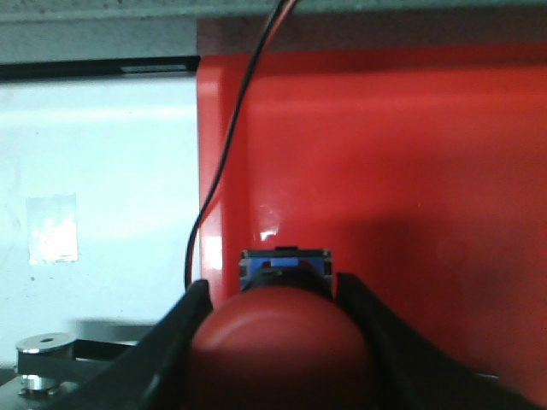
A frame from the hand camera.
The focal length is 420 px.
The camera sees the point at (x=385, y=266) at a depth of 0.238 meters.
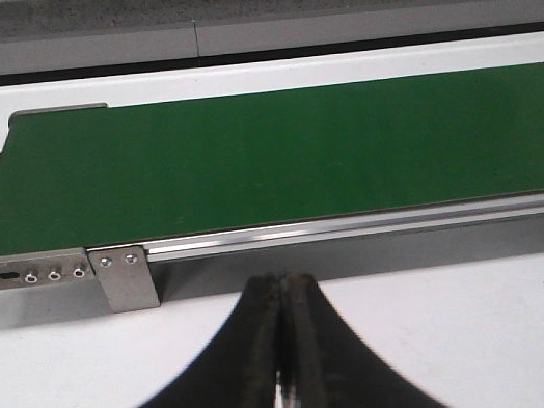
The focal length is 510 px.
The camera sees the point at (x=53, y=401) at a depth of 0.326 meters.
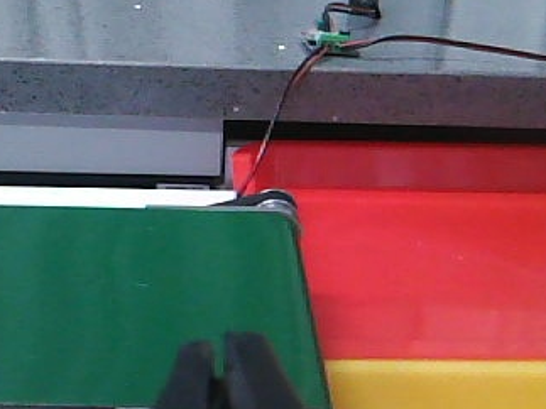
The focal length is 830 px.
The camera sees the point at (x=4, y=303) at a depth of 0.337 meters.
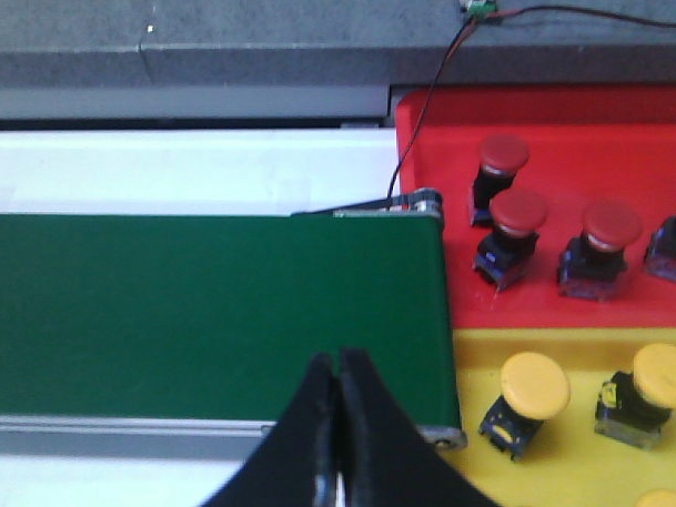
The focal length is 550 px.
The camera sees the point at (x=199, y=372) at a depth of 0.328 meters.
